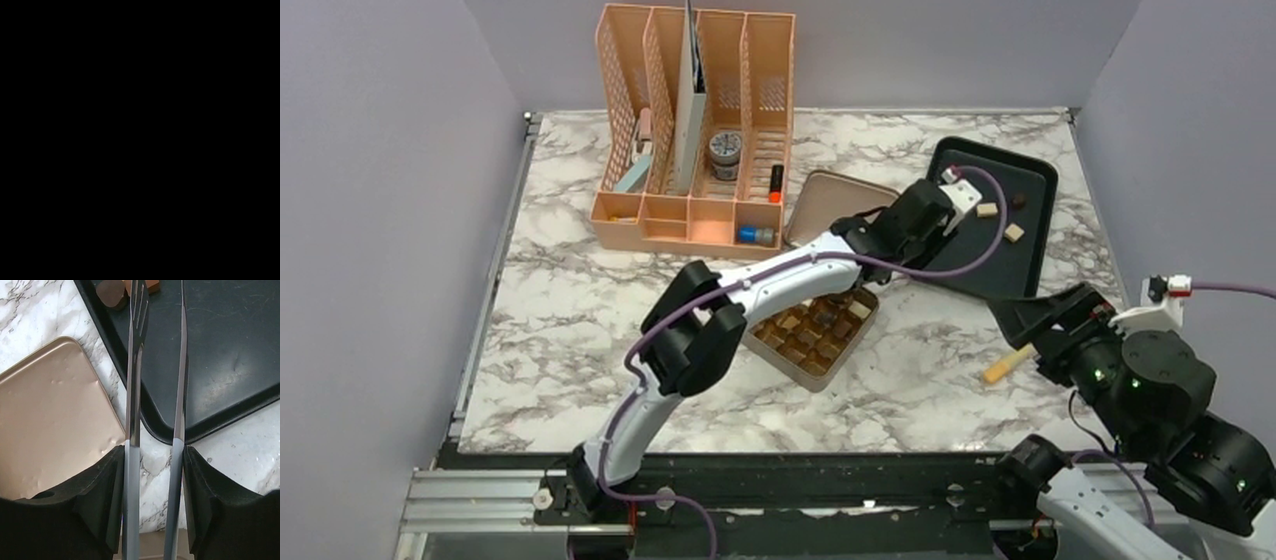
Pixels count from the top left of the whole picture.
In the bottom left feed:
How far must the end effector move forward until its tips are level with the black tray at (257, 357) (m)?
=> 0.124
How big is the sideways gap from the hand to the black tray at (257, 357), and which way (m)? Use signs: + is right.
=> 0.103
